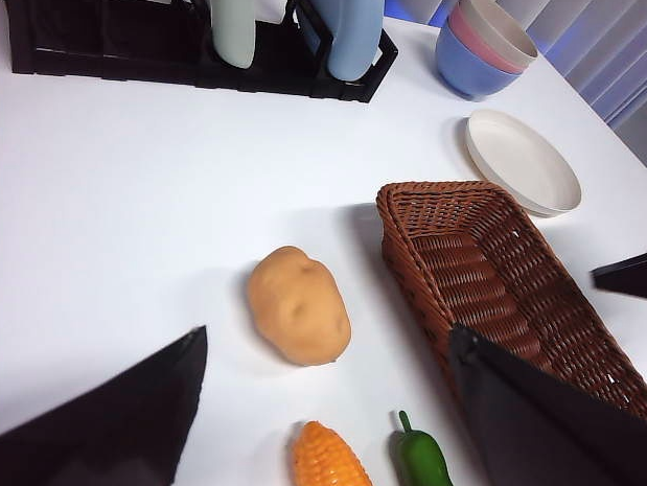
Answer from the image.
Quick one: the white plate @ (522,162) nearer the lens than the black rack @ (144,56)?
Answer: No.
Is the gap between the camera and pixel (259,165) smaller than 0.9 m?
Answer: Yes.
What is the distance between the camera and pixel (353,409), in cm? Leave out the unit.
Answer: 36.9
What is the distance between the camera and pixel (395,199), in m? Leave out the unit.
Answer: 0.435
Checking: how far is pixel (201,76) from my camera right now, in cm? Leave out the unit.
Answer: 51.0
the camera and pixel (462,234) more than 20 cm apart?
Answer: Yes.
